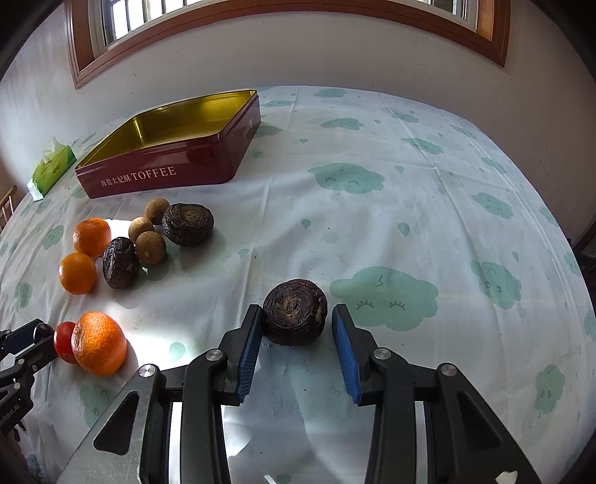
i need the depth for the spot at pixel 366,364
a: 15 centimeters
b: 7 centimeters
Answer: b
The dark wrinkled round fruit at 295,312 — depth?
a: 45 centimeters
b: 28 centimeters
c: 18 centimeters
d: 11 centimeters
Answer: d
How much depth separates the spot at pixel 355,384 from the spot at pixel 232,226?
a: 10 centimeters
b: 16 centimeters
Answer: a
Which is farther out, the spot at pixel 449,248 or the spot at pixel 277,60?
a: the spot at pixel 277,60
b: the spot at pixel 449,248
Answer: a
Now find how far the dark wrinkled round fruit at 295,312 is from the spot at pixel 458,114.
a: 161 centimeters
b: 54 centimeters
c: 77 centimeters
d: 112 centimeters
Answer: c
